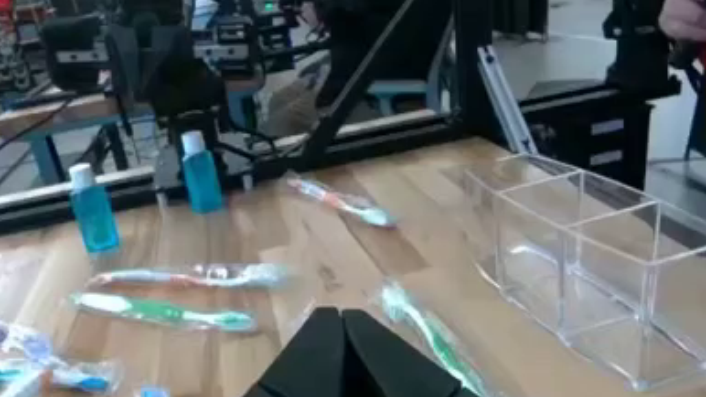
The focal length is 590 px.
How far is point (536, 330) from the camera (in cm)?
37.6
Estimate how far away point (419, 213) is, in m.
0.571
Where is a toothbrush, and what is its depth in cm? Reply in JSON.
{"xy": [160, 311], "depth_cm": 47.8}
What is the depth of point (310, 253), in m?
0.536
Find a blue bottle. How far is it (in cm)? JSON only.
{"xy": [90, 194], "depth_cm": 62.0}
